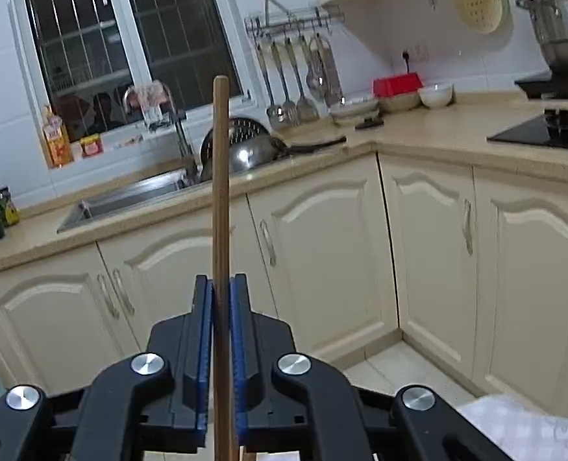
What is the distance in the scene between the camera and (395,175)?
1.157 metres

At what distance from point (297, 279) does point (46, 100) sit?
122.8 cm

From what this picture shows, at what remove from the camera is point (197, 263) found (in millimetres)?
1096

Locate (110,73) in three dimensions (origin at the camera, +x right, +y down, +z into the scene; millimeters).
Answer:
(-713, -649, 1461)

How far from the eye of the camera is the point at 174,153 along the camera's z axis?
1.545 metres

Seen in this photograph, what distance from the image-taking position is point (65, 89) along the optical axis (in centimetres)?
140.4

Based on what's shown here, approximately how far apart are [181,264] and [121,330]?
27.1cm

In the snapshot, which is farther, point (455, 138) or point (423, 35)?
point (423, 35)

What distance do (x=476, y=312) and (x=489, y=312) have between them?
55 millimetres

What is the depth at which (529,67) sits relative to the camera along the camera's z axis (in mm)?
1105

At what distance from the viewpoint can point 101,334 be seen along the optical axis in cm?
104.9

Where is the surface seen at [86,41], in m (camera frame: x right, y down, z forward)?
(-0.806, -0.783, 1.385)

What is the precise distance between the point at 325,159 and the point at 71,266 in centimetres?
78.1

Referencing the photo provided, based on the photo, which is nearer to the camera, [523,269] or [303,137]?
[523,269]

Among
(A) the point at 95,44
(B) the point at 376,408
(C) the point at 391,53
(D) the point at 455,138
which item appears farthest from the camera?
(C) the point at 391,53

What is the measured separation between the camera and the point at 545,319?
29.46 inches

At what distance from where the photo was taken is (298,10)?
62.03 inches

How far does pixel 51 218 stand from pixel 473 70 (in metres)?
1.677

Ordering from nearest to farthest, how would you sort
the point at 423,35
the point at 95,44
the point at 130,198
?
the point at 130,198, the point at 95,44, the point at 423,35

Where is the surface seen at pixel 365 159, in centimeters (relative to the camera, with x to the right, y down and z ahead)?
(25.4, -21.3, 120.3)

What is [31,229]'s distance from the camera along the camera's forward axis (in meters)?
1.141

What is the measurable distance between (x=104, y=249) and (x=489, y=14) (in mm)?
1452
